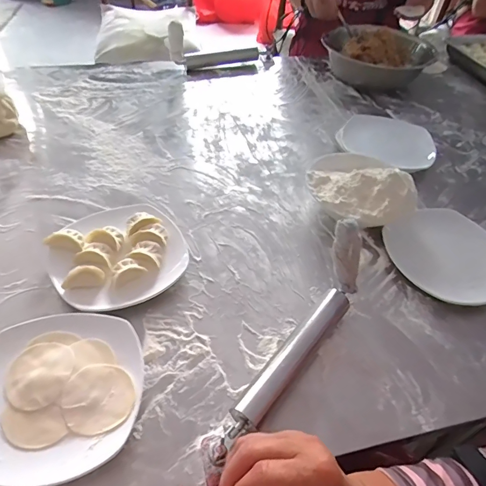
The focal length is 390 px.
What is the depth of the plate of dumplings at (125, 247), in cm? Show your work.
Opposite edges: (49, 278), (184, 238)
Real size ≈ 19.9 cm
Size in the image = √((184 − 49)² + (278 − 238)²) = 141 px
Distance = focal length × real size ÷ size in the image = 390 × 19.9 ÷ 141 = 55.0 cm
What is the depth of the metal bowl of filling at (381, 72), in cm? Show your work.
Opposite edges: (322, 45), (437, 51)
Real size ≈ 30.1 cm
Size in the image = √((437 − 322)² + (51 − 45)²) = 115 px
Distance = focal length × real size ÷ size in the image = 390 × 30.1 ÷ 115 = 102.1 cm
